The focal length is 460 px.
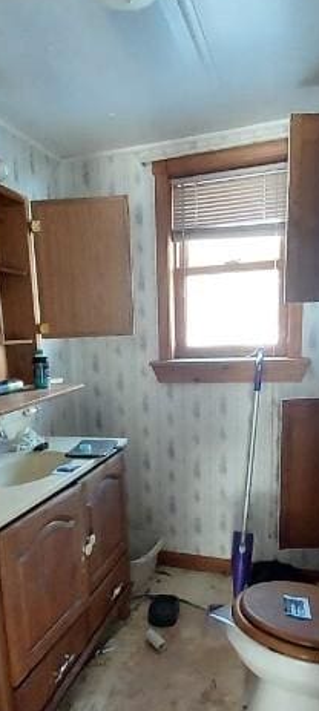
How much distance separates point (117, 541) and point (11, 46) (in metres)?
1.76

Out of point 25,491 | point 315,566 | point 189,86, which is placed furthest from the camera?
point 315,566

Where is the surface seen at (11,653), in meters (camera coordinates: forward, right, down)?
(1.09, -0.39, 0.80)

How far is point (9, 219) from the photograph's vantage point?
1.92 meters

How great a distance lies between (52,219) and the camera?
2.07 metres

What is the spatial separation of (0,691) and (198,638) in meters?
1.01

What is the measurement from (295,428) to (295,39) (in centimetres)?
145

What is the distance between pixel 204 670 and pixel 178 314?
162 cm

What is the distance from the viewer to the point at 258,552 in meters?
2.29

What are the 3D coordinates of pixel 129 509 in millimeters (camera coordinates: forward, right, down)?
(2486, -170, 882)

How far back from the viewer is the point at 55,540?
52.7 inches

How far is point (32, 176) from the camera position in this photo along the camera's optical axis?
2253 mm

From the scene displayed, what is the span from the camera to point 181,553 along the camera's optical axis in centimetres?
240

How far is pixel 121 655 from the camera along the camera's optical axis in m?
1.70

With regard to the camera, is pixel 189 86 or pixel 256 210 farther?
pixel 256 210

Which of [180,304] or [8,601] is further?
[180,304]

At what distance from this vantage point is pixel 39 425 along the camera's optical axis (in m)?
2.20

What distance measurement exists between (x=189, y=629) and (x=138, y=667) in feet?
1.07

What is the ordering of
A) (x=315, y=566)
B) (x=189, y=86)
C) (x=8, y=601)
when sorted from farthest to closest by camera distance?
(x=315, y=566), (x=189, y=86), (x=8, y=601)

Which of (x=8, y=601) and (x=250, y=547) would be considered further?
(x=250, y=547)

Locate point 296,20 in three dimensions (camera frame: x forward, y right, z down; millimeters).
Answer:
(1497, 384, -939)

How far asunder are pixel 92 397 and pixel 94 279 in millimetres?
693

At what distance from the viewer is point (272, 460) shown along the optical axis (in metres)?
2.26
